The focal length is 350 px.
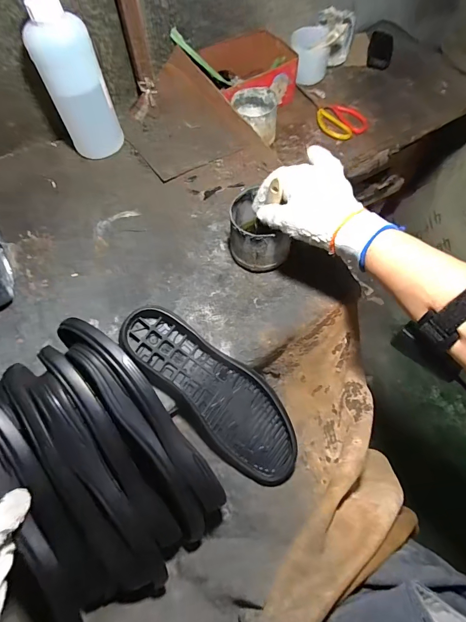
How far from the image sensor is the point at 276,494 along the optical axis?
43.1 cm

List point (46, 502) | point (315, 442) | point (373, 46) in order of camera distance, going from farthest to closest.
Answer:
point (373, 46)
point (315, 442)
point (46, 502)

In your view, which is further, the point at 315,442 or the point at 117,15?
the point at 117,15

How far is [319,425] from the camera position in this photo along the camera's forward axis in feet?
1.741

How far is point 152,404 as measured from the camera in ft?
1.235

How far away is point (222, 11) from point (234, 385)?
72.7 centimetres

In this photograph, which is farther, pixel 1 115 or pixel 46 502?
pixel 1 115

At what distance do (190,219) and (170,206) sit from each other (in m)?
0.047

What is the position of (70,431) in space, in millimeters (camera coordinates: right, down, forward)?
(-158, 116, 342)

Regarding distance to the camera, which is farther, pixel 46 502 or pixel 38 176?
pixel 38 176

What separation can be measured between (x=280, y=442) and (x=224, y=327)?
0.166 meters

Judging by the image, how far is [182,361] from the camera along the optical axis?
18.16 inches

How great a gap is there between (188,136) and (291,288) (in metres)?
0.376

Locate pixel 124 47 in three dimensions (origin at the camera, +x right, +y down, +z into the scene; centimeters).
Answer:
(-20.2, -48.8, 65.7)

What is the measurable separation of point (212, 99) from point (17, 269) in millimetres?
459

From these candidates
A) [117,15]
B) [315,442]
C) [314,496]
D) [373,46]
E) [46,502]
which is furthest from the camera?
[373,46]

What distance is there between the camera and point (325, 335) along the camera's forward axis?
1.698 ft

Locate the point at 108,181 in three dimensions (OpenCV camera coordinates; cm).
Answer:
(-22.3, -23.3, 63.5)

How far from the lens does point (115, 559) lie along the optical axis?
14.39 inches

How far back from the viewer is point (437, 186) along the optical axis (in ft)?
3.090

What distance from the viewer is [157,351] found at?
45.7 cm

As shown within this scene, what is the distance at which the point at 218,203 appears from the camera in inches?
23.94

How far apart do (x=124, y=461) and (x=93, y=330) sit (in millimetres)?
142
